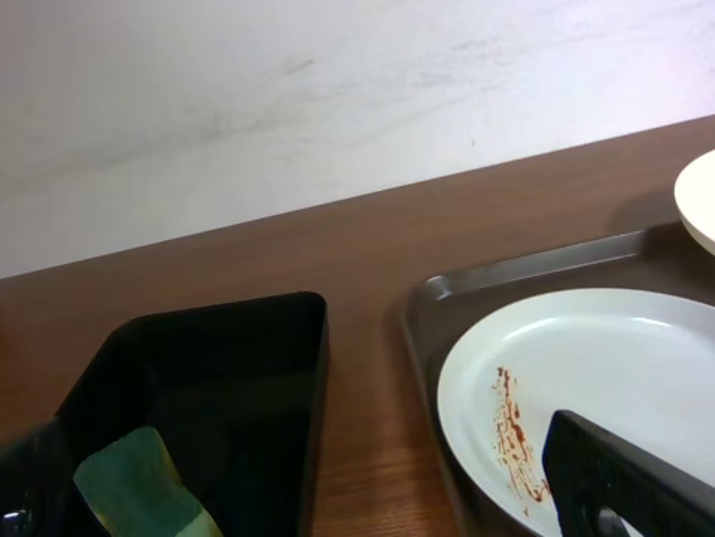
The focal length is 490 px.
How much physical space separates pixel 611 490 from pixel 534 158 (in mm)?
576

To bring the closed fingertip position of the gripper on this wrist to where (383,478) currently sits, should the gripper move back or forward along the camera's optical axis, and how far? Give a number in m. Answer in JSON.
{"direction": "forward", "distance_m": 0.180}

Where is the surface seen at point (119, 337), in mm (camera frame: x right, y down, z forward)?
(-195, 57, 379)

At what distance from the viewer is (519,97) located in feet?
1.884

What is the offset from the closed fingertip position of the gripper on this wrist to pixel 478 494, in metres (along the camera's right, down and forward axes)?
(0.072, 0.082, 0.158)

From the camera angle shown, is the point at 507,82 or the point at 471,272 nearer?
the point at 471,272

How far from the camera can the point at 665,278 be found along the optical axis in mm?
371

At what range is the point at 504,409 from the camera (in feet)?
0.973

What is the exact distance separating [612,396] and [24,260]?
711mm

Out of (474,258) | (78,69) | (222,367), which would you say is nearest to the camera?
(222,367)

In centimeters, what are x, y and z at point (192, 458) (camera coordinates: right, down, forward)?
(-11.0, 12.6, 31.1)

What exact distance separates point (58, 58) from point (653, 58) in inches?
26.12

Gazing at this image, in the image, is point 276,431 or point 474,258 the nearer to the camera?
point 276,431

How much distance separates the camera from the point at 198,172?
591mm

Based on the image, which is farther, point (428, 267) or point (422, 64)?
point (422, 64)

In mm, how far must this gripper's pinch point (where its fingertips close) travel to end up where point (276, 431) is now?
240

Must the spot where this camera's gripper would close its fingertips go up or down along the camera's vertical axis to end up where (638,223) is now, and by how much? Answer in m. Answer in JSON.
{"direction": "up", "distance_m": 0.073}

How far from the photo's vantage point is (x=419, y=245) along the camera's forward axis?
1.593 ft

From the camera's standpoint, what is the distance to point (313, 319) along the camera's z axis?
1.217 feet

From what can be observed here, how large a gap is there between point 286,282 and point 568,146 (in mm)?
384

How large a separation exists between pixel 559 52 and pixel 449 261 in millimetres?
287

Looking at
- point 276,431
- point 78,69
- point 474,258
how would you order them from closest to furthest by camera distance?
point 276,431
point 474,258
point 78,69

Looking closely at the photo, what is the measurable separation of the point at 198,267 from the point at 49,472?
486mm

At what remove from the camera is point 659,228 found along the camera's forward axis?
404 mm

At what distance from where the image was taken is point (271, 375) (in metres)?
0.367

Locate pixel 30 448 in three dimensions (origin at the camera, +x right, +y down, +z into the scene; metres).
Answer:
(-0.056, 0.031, 0.077)

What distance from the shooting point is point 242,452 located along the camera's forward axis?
0.308m
